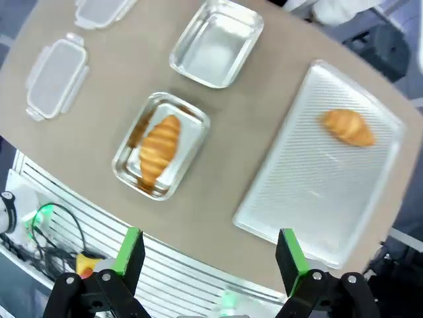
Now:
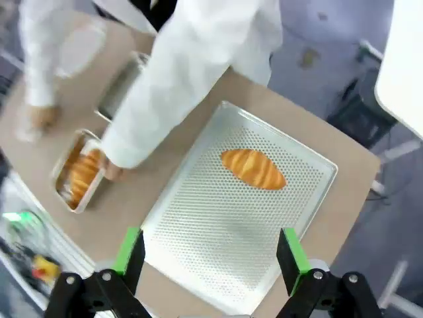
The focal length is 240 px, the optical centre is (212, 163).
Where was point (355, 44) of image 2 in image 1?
out of view
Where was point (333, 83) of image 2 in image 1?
[336, 30]
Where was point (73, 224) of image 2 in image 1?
[145, 213]
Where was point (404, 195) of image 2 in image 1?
hidden
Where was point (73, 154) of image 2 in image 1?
[139, 127]
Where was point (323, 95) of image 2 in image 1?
hidden
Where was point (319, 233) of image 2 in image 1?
[394, 184]
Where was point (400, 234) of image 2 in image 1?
hidden
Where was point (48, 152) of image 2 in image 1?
[84, 126]
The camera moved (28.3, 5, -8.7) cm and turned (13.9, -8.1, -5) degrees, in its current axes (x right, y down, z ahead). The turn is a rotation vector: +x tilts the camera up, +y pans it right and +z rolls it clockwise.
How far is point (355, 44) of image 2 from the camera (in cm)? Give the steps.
Same point in image 1: out of view, so can't triangulate
Depth ≈ 147.4 cm
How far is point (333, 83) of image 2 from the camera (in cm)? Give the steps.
Same point in image 1: (336, 30)
Lens distortion: too large to triangulate
Depth ≈ 144.7 cm
